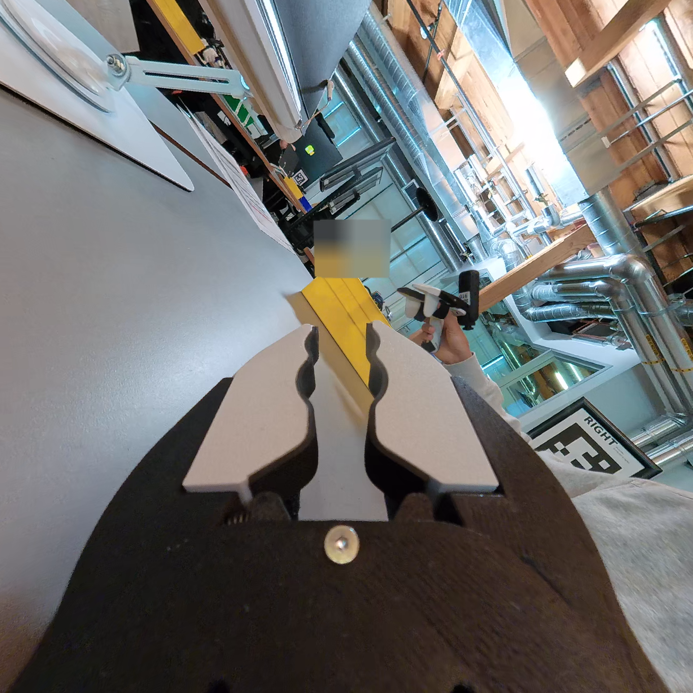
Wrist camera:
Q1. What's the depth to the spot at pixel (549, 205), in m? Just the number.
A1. 2.671

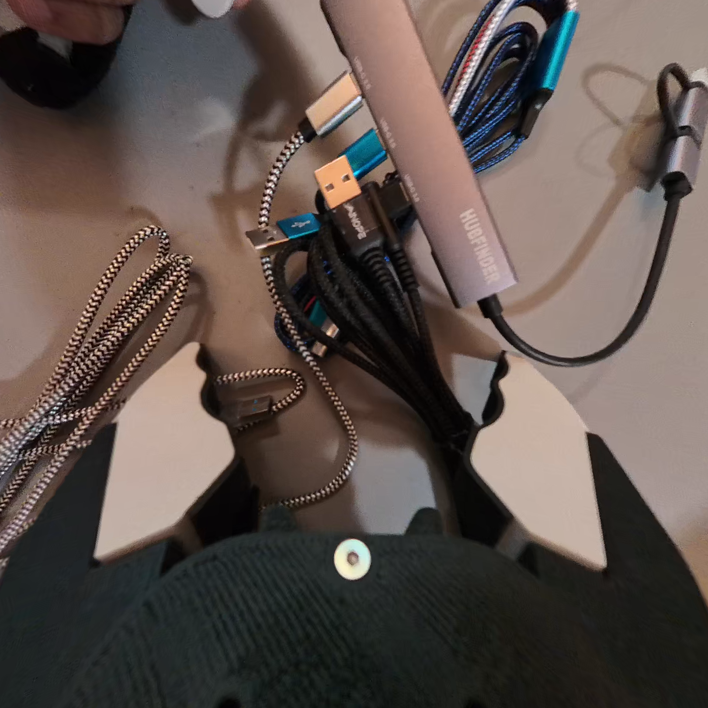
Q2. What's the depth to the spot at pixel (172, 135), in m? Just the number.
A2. 0.140

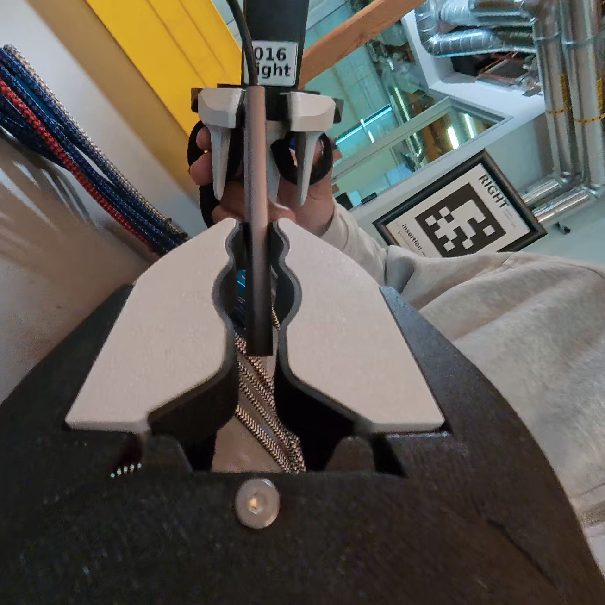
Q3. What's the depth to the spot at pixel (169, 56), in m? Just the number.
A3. 0.340

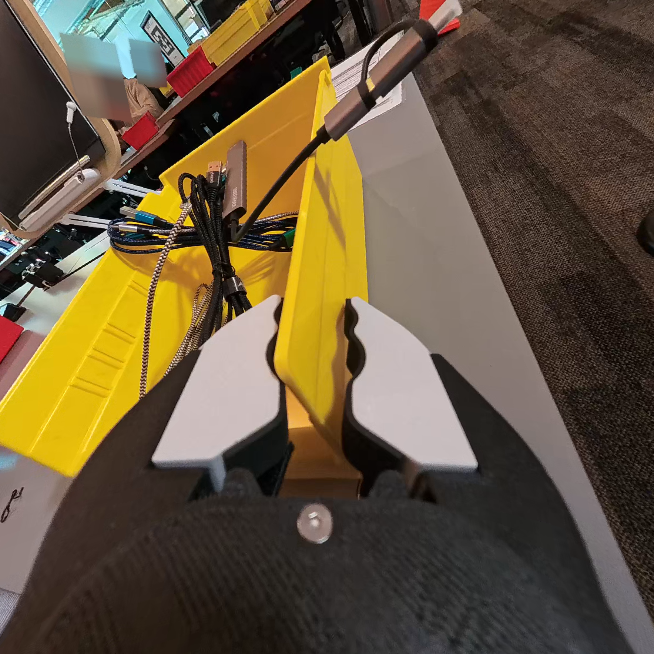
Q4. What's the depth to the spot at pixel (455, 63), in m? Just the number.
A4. 1.878

